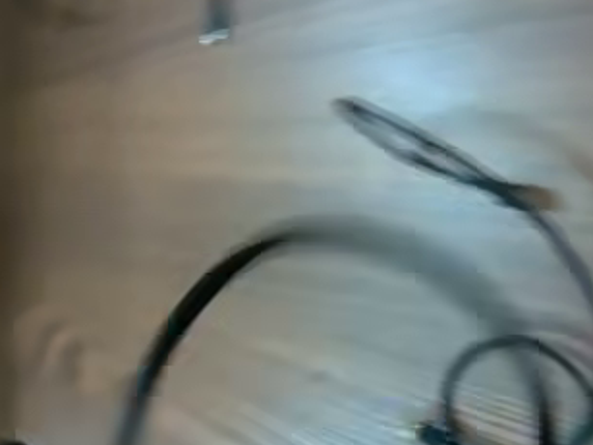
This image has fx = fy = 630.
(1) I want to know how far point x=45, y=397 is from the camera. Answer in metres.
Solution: 0.86
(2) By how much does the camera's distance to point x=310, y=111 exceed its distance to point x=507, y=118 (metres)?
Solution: 0.12
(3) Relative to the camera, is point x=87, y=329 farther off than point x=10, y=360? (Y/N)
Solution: N
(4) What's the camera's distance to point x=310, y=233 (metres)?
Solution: 0.51
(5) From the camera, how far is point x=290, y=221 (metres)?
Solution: 0.53
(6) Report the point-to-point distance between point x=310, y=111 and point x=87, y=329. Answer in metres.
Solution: 0.43
